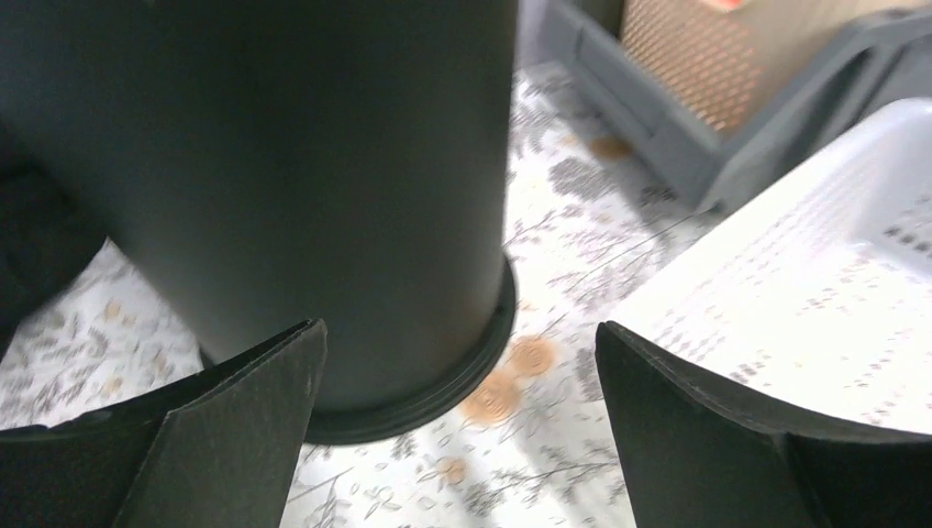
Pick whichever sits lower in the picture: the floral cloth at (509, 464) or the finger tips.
The floral cloth at (509, 464).

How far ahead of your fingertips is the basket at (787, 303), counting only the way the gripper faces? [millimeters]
120 mm.

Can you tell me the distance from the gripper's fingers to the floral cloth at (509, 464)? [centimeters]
16 cm.

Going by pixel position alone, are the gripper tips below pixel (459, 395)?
No.

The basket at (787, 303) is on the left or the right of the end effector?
Right.

